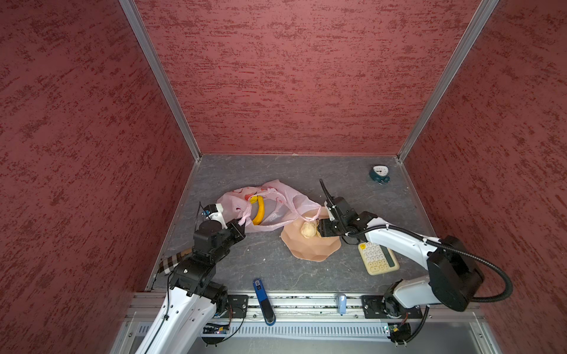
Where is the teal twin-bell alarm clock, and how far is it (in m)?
(379, 174), 1.101 m
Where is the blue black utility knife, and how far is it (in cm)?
(269, 316), 69.4 cm
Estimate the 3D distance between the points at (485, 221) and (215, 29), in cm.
117.4
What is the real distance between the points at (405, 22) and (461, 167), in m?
0.58
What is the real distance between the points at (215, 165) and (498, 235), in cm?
122.5
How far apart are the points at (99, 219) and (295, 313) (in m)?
0.69
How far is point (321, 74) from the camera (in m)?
0.90
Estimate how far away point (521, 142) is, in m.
0.63
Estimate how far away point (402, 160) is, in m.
1.28
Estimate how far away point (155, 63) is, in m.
0.85
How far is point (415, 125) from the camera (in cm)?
109.4
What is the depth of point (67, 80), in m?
0.54
